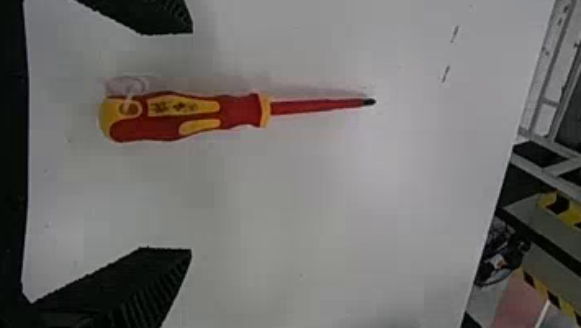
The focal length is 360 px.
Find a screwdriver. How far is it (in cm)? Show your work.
Position in the image: (241, 110)
Opposite edges: (100, 118), (343, 108)
Span in pixels = √((343 − 100)² + (118 − 108)²) = 243 px
Physical span ≈ 16.9 cm
Distance = focal length × physical span ÷ span in pixels = 360 × 16.9 ÷ 243 = 25.0 cm
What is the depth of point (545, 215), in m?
2.282
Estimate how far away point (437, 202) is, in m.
0.428
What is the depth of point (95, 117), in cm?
21.6
